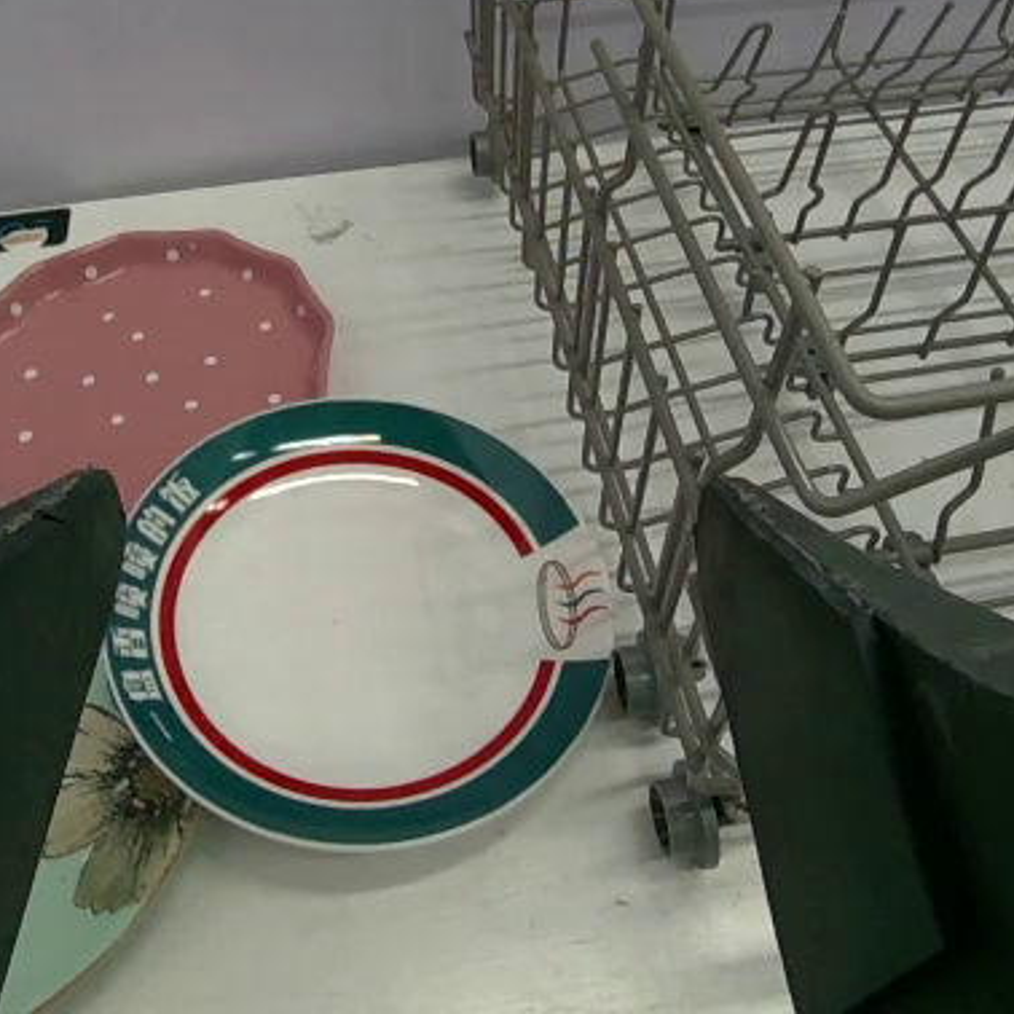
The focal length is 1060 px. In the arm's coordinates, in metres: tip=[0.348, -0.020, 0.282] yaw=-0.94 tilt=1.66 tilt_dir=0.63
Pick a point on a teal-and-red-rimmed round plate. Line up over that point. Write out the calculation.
Teal-and-red-rimmed round plate: pixel (358, 650)
Spot straight below the gripper: (445, 1005)
Error right in the image ≈ -0.035 m
Error up in the image ≈ 0.125 m
Image right, in the arm's axes = (cos(yaw), sin(yaw)) = (cos(-0.94), sin(-0.94)) = (0.590, -0.808)
Image up, in the arm's axes = (-sin(yaw), cos(yaw)) = (0.808, 0.590)
Move = error right · image right + error up · image up = -0.035 · (0.590, -0.808) + 0.125 · (0.808, 0.590) = (0.080, 0.102) m
New position = tip + move = (0.348, -0.020) + (0.080, 0.102) = (0.428, 0.082) m
Distance to move = √(0.080² + 0.102²) = 0.130 m
Lined up already (within 0.02 m)? 0.130 ≥ 0.02, so no
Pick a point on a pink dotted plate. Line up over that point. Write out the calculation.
Pink dotted plate: pixel (130, 344)
Spot straight below the gripper: (445, 1005)
Error right in the image ≈ -0.162 m
Error up in the image ≈ 0.298 m
Image right, in the arm's axes = (cos(yaw), sin(yaw)) = (cos(-0.94), sin(-0.94)) = (0.590, -0.808)
Image up, in the arm's axes = (-sin(yaw), cos(yaw)) = (0.808, 0.590)
Move = error right · image right + error up · image up = -0.162 · (0.590, -0.808) + 0.298 · (0.808, 0.590) = (0.145, 0.307) m
New position = tip + move = (0.348, -0.020) + (0.145, 0.307) = (0.493, 0.287) m
Distance to move = √(0.145² + 0.307²) = 0.340 m
Lined up already (within 0.02 m)? 0.340 ≥ 0.02, so no
